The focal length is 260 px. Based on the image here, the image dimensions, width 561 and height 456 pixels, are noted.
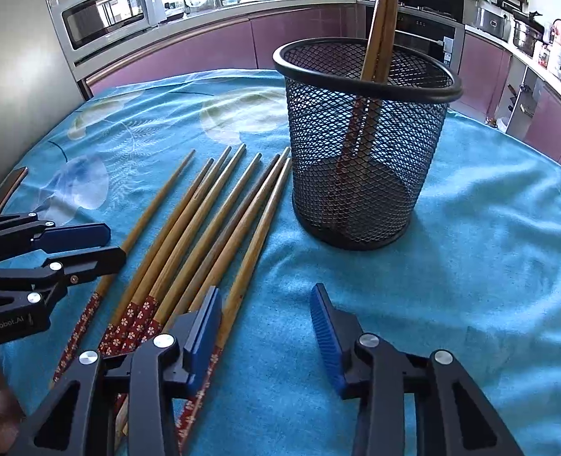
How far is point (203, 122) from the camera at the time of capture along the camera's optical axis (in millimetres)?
251

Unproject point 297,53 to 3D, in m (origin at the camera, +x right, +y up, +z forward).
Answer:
(0.010, 0.092, 0.114)

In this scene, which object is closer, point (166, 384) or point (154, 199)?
point (166, 384)

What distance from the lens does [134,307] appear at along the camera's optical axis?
12.6cm

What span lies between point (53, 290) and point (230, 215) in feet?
0.391

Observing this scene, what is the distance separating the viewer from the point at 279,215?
0.546 ft

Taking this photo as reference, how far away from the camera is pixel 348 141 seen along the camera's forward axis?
0.320ft

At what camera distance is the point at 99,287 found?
0.135 m

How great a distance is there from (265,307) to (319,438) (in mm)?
73

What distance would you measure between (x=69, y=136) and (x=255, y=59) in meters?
0.943

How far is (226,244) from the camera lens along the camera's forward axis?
0.500 feet

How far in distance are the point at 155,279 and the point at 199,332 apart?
7.2 centimetres

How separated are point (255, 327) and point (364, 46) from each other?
169 mm

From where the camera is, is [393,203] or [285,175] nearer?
[393,203]

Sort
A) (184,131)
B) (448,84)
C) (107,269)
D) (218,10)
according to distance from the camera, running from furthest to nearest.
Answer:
(218,10)
(184,131)
(107,269)
(448,84)

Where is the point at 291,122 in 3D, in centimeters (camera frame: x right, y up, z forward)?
(0.6, 5.1, 11.8)

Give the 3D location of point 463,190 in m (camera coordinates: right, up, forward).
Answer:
(0.146, 0.029, 0.166)

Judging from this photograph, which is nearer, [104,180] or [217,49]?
[104,180]

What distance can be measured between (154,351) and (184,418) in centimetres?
5.6

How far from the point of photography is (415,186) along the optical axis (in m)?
0.117

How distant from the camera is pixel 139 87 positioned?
1.231 feet

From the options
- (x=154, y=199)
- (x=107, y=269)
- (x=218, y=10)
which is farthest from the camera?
(x=218, y=10)

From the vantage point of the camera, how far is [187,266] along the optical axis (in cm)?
14.2
